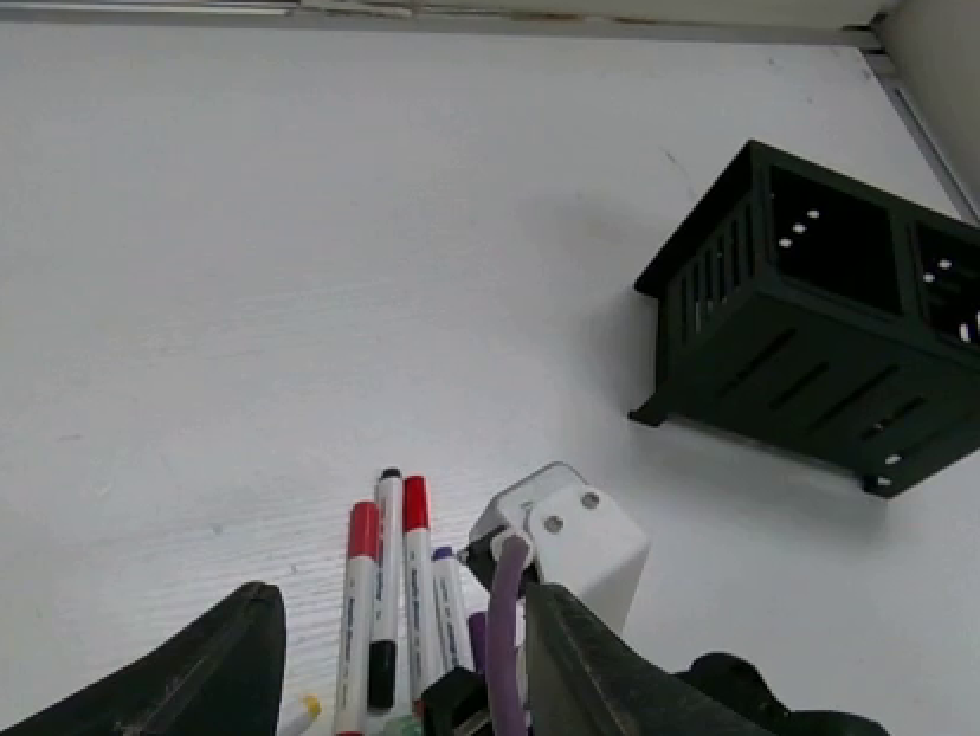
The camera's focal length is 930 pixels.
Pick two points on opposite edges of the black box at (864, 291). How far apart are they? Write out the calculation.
Actual size: about 15.5 cm
Opposite edges: (812, 463), (894, 196)
Apparent size = sqrt((894 - 812)^2 + (463 - 196)^2) = 279 px
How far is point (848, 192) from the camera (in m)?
0.49
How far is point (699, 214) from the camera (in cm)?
53.1
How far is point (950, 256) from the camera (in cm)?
52.1
